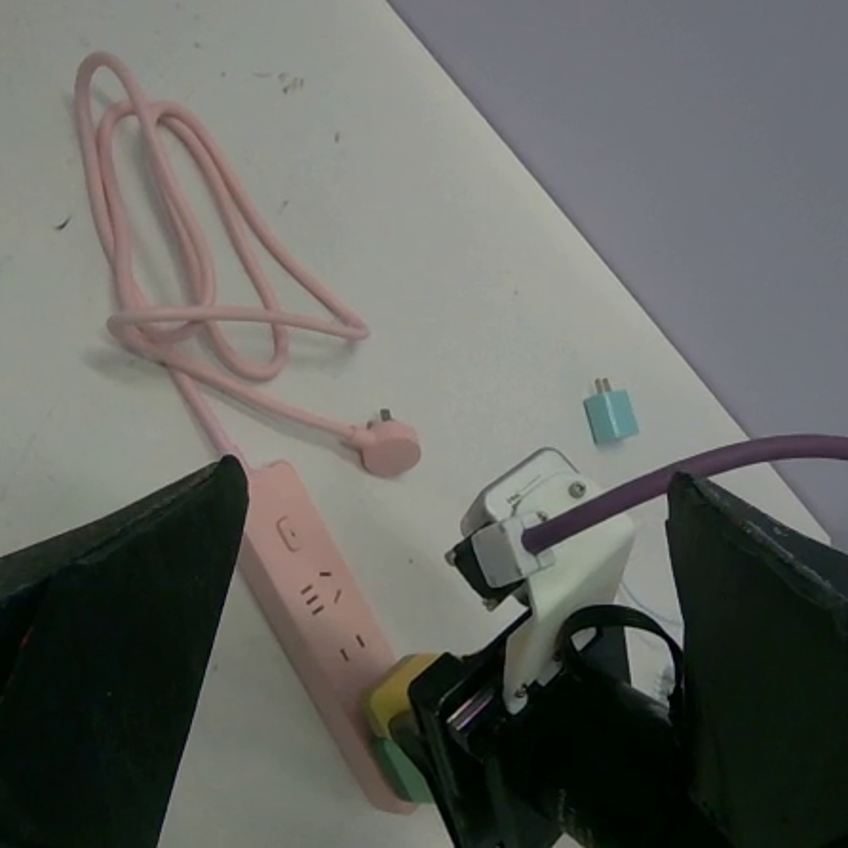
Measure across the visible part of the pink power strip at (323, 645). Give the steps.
Actual size ≈ 4.9 cm
Edge pixels: (292, 662), (374, 618)
Size in the image = √((374 - 292)² + (662 - 618)²) = 93 px
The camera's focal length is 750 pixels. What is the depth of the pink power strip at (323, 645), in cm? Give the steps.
Depth = focal length × actual size / size in the image = 750 × 4.9 / 93 = 39.5 cm
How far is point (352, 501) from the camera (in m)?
0.463
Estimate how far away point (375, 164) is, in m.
0.570
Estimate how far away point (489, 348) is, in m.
0.601
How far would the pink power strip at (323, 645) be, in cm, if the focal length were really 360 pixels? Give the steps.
Depth = focal length × actual size / size in the image = 360 × 4.9 / 93 = 19.0 cm
